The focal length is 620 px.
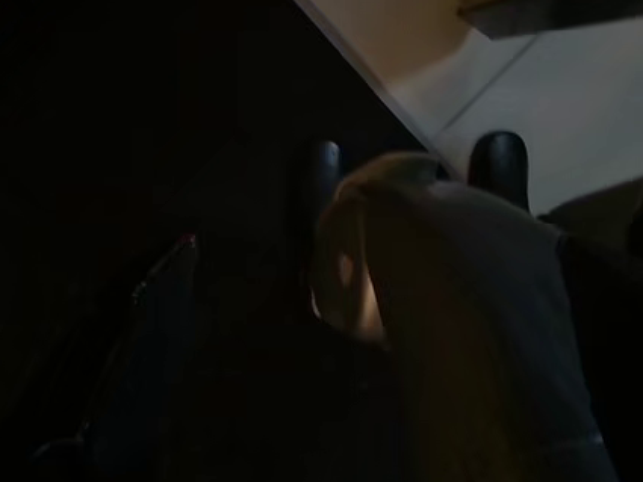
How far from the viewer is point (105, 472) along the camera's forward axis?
0.245 feet

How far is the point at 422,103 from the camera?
618 millimetres

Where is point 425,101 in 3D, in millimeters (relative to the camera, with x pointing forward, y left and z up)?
(619, -107, 142)

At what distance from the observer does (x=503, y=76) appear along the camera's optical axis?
0.625 metres

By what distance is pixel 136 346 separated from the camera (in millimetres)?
83

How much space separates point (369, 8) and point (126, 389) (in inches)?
22.34

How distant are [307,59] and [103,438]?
0.550m

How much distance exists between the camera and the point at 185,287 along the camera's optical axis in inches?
4.17

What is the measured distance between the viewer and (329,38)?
0.587 m

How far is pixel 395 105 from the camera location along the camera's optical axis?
0.613m

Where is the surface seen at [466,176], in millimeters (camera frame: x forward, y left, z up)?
(645, -154, 69)

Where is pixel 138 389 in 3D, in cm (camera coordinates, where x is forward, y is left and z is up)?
(8.4, 2.4, -1.9)

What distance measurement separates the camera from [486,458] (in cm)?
11.7

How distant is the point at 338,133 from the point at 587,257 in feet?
1.699

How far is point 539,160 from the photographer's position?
657 millimetres

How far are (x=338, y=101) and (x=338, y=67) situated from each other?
1.33 inches
